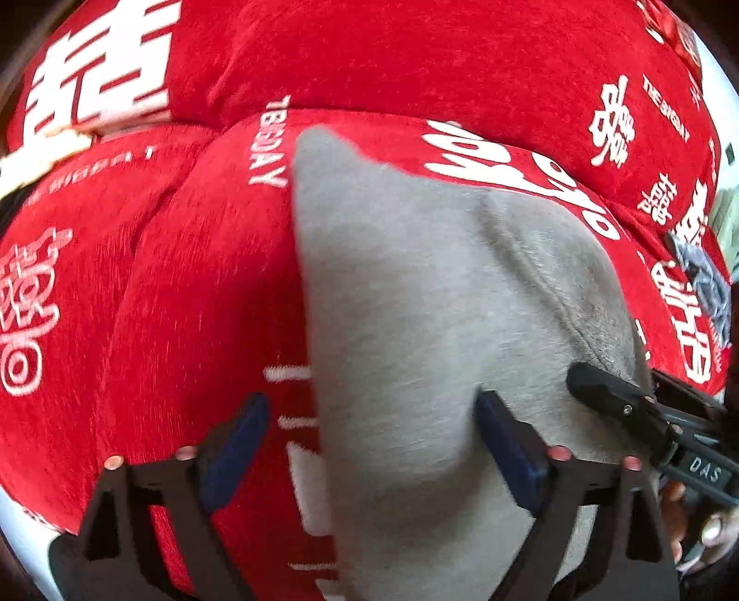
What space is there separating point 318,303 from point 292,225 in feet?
0.291

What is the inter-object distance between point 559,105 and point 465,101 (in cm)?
16.2

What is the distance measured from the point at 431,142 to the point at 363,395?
32.8cm

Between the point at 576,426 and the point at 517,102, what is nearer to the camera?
the point at 576,426

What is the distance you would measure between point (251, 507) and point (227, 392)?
62mm

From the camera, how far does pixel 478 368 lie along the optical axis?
4.63 inches

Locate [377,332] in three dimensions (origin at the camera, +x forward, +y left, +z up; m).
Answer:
(0.113, -0.002, -0.007)

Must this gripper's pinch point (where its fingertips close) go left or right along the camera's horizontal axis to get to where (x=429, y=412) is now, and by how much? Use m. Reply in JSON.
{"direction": "right", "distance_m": 0.022}

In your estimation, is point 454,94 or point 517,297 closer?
point 517,297

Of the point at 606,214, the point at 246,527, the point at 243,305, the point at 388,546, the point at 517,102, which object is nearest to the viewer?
the point at 388,546

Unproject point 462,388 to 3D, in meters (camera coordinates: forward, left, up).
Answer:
(0.109, -0.037, -0.029)

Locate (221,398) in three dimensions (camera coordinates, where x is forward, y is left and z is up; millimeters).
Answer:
(129, 78, -43)

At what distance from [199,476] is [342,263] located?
10.3cm

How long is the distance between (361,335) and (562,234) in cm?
14.6

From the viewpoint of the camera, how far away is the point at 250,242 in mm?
173

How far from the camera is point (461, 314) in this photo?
12.6 cm

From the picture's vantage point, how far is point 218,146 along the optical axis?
26.7 centimetres

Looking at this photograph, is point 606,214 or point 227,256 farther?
point 606,214

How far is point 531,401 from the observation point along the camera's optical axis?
0.117 meters

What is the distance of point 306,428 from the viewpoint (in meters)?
0.130

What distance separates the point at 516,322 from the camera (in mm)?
133

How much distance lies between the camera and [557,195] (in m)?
0.316

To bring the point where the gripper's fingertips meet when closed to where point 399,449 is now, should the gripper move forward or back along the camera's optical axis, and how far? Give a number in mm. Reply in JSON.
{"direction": "back", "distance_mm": 35}

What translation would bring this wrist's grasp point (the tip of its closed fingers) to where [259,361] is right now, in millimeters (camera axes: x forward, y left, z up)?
(9, 58, 11)

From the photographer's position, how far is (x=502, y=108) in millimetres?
296

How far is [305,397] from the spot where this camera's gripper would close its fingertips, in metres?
0.033

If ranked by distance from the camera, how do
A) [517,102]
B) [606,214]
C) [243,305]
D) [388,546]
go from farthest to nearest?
[606,214], [517,102], [243,305], [388,546]
